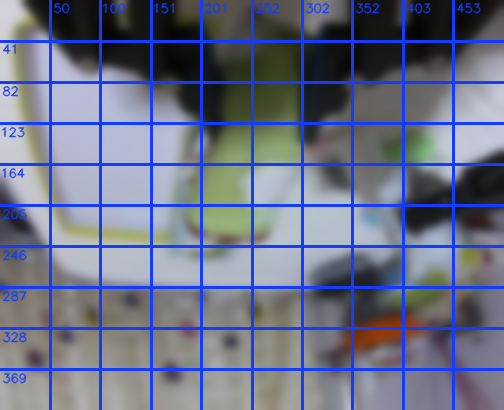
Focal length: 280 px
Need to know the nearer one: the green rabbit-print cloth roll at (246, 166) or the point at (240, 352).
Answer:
The green rabbit-print cloth roll at (246, 166).
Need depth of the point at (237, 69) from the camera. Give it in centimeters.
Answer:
9.1 cm.
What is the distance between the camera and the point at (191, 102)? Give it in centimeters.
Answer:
8.9 cm.
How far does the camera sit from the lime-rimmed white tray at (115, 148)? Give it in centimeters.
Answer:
25.8 cm.
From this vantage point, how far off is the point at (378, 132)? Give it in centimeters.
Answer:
28.6 cm.
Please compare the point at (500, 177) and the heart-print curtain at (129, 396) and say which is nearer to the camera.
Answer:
The point at (500, 177).
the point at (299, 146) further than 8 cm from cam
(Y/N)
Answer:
Y.
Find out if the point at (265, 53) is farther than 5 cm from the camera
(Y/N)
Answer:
Y.
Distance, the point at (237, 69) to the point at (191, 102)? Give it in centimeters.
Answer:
2.0 cm.
